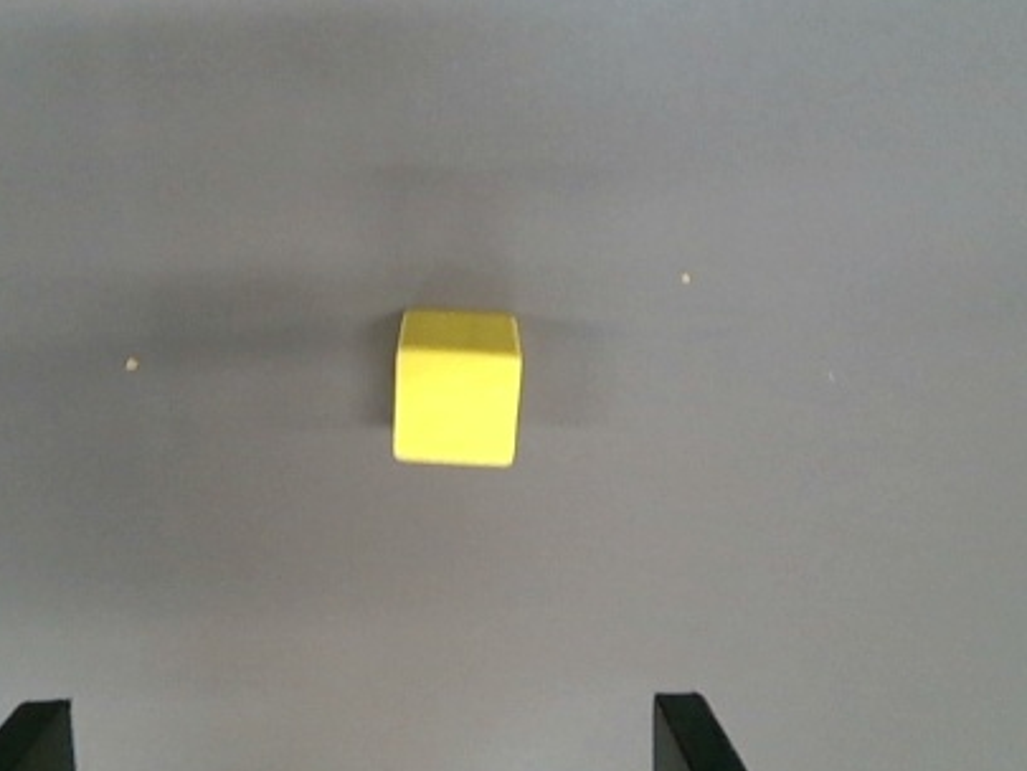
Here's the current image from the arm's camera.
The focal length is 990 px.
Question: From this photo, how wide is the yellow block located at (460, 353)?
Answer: The yellow block located at (460, 353): about 4.9 centimetres.

